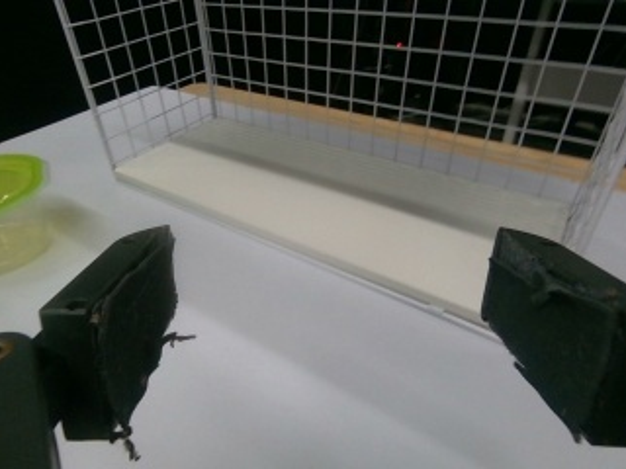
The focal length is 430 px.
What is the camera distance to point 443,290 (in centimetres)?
28.2

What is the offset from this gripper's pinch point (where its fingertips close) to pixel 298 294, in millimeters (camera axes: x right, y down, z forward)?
(-12, 35, 185)

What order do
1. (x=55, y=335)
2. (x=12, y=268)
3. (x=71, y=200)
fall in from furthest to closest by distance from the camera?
(x=71, y=200), (x=12, y=268), (x=55, y=335)

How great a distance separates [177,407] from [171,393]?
0.010 meters

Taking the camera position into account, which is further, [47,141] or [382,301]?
[47,141]

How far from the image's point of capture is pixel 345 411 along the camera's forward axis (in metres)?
0.228

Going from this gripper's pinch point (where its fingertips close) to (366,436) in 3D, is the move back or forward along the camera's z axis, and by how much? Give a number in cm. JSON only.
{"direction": "forward", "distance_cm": 10.5}

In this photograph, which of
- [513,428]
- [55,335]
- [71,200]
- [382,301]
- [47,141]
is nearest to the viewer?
[55,335]

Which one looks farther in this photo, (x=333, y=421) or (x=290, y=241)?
(x=290, y=241)

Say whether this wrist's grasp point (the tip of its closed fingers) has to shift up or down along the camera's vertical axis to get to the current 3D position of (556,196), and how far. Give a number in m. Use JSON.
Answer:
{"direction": "up", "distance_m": 0.039}

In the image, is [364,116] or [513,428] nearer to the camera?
[513,428]

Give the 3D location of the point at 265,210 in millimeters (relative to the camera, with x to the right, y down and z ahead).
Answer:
(-41, -21, 359)

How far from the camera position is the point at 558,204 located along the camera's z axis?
0.359 metres

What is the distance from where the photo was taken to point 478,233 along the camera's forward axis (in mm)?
329

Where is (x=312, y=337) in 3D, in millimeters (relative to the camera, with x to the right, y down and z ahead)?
(-1, 65, 268)

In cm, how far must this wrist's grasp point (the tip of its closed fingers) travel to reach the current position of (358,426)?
14.5

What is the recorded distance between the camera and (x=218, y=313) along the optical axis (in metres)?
0.284

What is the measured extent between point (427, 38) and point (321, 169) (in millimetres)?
197

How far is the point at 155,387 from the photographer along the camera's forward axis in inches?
9.40

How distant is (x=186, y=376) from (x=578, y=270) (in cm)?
22.1

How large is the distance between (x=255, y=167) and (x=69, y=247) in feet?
0.593

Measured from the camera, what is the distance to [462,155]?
448mm

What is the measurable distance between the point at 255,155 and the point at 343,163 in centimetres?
9.1

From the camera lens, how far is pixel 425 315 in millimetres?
283

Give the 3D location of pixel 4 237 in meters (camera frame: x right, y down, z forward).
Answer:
(-0.246, 0.002, 0.323)

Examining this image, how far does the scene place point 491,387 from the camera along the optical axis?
0.786 ft

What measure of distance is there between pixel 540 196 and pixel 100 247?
0.373m
